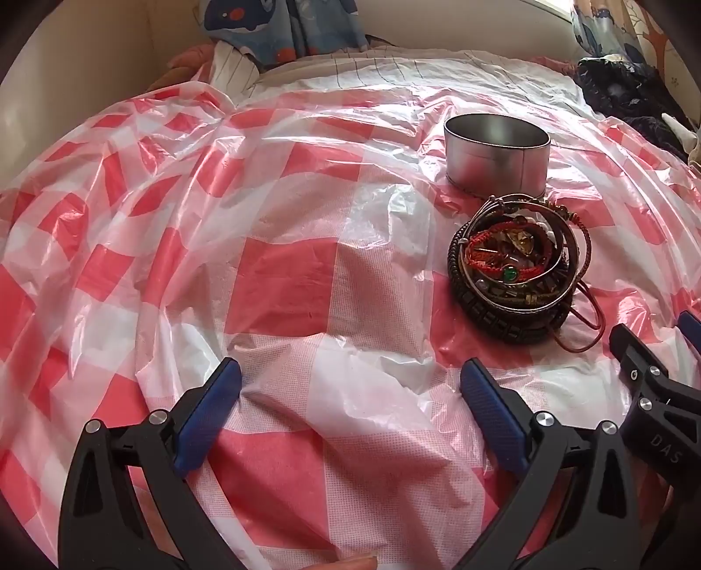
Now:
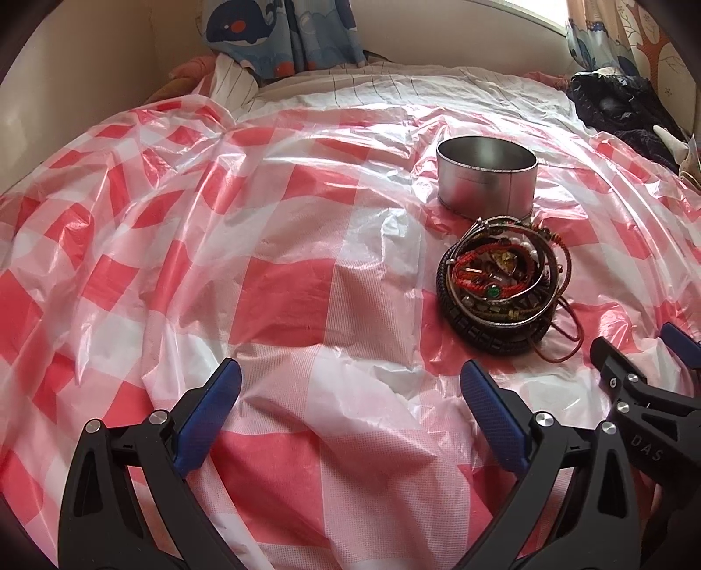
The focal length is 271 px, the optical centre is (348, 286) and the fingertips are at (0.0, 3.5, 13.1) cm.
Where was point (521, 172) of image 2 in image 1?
[533, 149]
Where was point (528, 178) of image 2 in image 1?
[541, 155]
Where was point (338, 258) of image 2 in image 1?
[341, 237]
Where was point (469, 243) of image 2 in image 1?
[482, 221]
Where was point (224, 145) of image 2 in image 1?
[222, 129]
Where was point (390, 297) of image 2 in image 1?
[398, 280]
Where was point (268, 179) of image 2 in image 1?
[266, 159]
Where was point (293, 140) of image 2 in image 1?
[293, 119]
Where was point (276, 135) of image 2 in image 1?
[276, 115]
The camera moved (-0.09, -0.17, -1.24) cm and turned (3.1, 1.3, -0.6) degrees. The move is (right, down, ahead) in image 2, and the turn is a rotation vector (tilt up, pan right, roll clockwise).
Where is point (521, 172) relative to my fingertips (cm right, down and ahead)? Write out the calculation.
Match in image 1: (533, 149)
Lens distortion: too large to triangulate
Depth ≈ 16.8 cm
Right of the camera ≈ 13.6 cm
Down from the camera ≈ -8.9 cm
From the fingertips = (right, down, depth) - fingertips = (13.6, -8.9, 16.8) - (0.0, 3.5, 13.1) = (13.6, -12.4, 3.7) cm
Is that point where the fingertips would close? no
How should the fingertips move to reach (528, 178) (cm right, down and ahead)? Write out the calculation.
Match in image 1: (541, 155)
Lens distortion: too large to triangulate
Depth ≈ 17.4 cm
Right of the camera ≈ 14.8 cm
Down from the camera ≈ -8.9 cm
From the fingertips = (right, down, depth) - fingertips = (14.8, -8.9, 17.4) - (0.0, 3.5, 13.1) = (14.8, -12.4, 4.3) cm
Is that point where the fingertips would close? no
